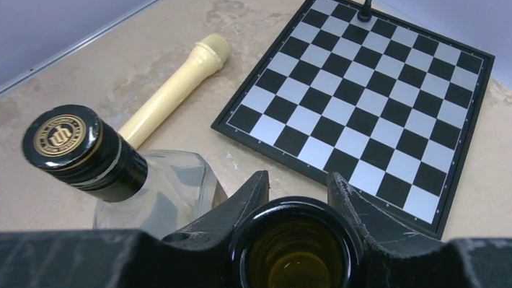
Would the black cap located at column 73, row 146 be on the right or left hand side of a person facing the camera head-on?
1. right
2. left
1
Compared with the black cap located at column 73, row 146, does the wine bottle located at column 156, row 188 need the focus ring turned more toward minimum focus?
1. no
2. yes
1
Which side should I shove the black cap located at column 73, row 146 from, left or right, so it slides out of the frame across the more distant side edge?
1. right
2. left
2
